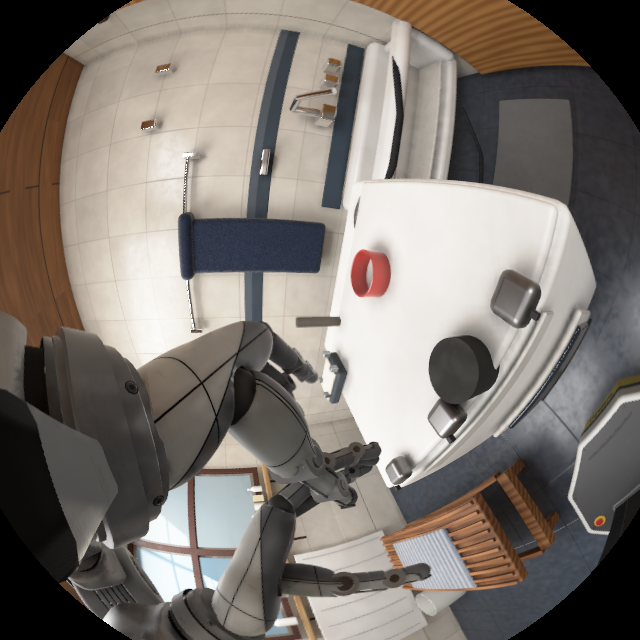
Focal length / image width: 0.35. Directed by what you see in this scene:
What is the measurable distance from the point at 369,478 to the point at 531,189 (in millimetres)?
2542

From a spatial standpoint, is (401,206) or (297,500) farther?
(401,206)

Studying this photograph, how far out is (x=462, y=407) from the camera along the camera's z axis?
0.238 m

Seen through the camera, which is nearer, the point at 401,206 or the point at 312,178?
the point at 401,206

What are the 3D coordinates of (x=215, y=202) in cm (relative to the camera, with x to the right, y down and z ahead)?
(-58.1, -65.3, 103.1)

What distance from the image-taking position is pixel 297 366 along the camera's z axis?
17.7 cm

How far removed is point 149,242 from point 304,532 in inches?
95.25

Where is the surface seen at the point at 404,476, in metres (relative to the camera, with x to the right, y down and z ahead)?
(0.151, 0.280, 0.312)

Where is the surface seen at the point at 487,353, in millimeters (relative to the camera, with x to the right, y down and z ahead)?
(199, 40, 211)

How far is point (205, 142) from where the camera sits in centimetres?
82.6

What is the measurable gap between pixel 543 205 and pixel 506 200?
5.0cm

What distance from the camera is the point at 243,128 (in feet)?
2.778

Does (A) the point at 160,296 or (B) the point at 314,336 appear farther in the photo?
(B) the point at 314,336

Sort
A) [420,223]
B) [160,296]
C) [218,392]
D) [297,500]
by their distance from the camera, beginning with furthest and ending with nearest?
[160,296], [420,223], [297,500], [218,392]

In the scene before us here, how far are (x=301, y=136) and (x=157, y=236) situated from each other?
1008 millimetres

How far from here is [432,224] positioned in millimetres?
295

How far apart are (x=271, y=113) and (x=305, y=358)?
1.734 meters

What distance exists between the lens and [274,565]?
72 mm

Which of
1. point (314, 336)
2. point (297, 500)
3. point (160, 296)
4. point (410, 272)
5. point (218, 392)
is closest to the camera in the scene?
point (218, 392)

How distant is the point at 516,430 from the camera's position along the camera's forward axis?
2.310ft

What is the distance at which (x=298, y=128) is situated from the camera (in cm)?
92.4

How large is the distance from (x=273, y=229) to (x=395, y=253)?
882 millimetres

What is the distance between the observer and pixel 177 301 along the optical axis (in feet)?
4.091
